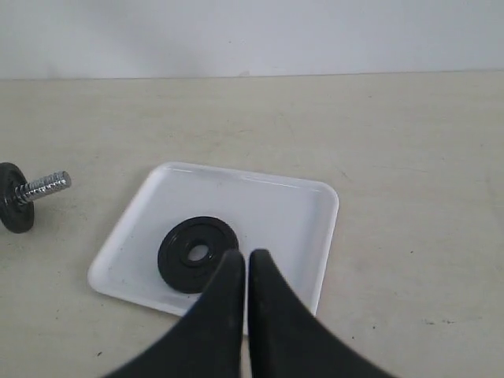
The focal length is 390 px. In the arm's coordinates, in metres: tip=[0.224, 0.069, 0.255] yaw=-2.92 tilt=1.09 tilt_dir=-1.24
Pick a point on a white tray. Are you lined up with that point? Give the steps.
White tray: at (284, 216)
Where the gripper would land if lowered straight down: below the image
Offset right in the image ≈ -0.011 m
Offset up in the image ≈ 0.214 m
Image right, in the arm's axes = (cos(yaw), sin(yaw)) = (cos(-2.92), sin(-2.92)) = (-0.976, -0.220)
Image up, in the arm's axes = (-sin(yaw), cos(yaw)) = (0.220, -0.976)
Move = offset right × image right + offset up × image up = -0.011 × (-0.976, -0.220) + 0.214 × (0.220, -0.976) = (0.058, -0.206) m
Target = tip + move = (0.224, 0.069) + (0.058, -0.206) = (0.282, -0.137) m
Distance to move = √(0.058² + (-0.206)²) = 0.214 m
Lined up (within 0.02 m)? 0.214 ≥ 0.02, so no
